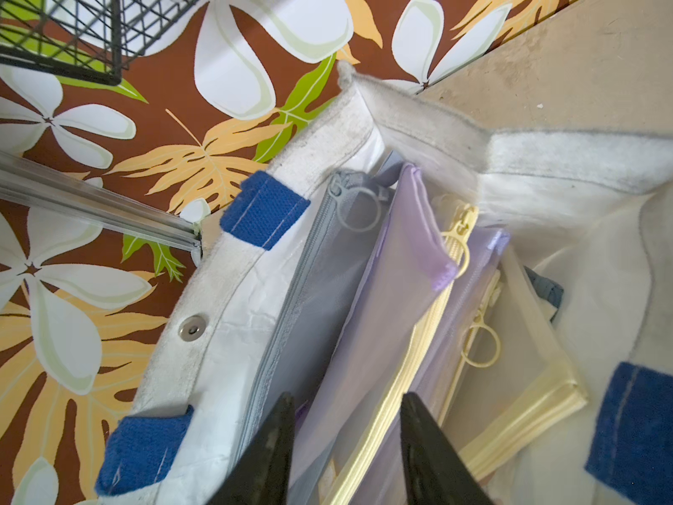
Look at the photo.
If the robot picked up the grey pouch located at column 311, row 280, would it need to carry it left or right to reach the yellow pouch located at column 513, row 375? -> Right
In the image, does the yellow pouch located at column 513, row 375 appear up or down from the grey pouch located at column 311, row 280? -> Down
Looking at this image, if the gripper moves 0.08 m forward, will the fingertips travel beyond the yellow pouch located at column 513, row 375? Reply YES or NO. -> YES
